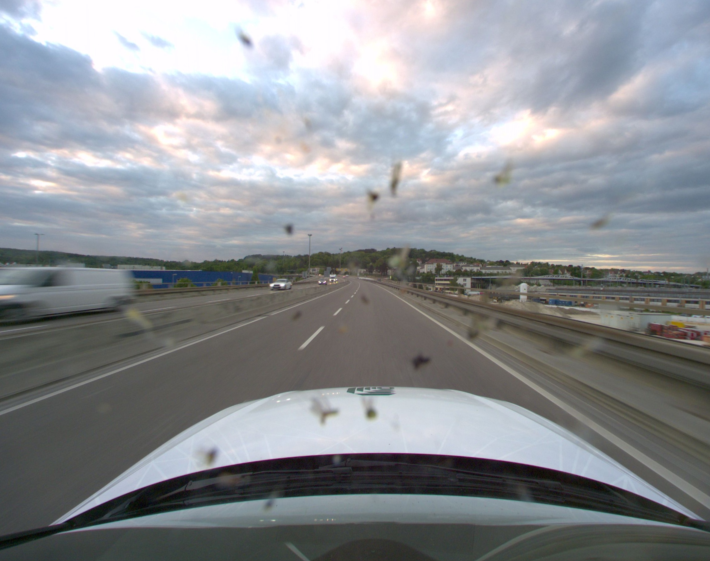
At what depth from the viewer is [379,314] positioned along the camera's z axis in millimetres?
12102

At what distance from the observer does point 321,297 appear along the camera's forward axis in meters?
24.5

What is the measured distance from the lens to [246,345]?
6815mm

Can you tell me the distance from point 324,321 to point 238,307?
4342 millimetres

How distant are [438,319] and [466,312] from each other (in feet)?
3.31

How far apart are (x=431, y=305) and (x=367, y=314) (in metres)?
3.54

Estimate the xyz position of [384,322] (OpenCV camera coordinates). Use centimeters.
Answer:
(104, 141, 983)

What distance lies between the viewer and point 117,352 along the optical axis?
240 inches

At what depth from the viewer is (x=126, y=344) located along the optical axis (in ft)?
21.9

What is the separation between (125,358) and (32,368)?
1.22 meters

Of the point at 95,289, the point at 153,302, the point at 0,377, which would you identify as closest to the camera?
the point at 0,377

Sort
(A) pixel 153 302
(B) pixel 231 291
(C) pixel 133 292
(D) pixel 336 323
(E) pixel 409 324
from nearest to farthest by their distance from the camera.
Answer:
1. (E) pixel 409 324
2. (D) pixel 336 323
3. (C) pixel 133 292
4. (A) pixel 153 302
5. (B) pixel 231 291

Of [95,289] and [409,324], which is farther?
[95,289]

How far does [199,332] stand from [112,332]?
214 cm

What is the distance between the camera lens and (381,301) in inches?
739

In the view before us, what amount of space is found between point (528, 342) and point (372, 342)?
3329 mm

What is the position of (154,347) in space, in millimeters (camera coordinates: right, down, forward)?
(-4463, 1476, 6731)

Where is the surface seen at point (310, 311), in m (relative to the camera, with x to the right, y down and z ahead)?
(-2.07, 1.45, 13.97)

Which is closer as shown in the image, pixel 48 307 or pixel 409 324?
pixel 409 324

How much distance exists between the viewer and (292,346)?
21.9ft

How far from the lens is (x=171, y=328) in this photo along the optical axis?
833 centimetres

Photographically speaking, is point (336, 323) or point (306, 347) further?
point (336, 323)

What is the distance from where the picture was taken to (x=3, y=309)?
10.0 m
